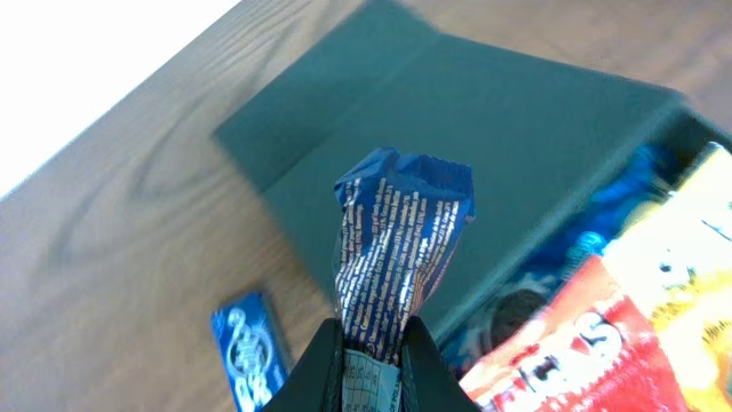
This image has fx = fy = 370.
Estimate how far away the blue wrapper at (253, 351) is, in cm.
23.8
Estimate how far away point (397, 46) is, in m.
0.312
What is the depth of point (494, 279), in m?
0.170
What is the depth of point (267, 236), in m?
0.282
